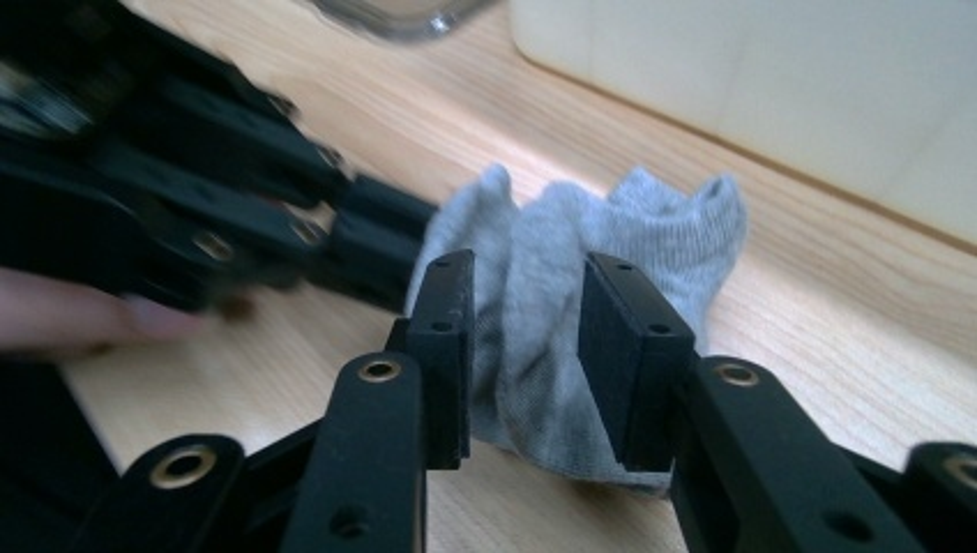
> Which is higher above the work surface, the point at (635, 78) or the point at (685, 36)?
point at (685, 36)
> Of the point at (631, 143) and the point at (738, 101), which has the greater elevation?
point at (738, 101)
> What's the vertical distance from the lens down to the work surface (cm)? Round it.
14
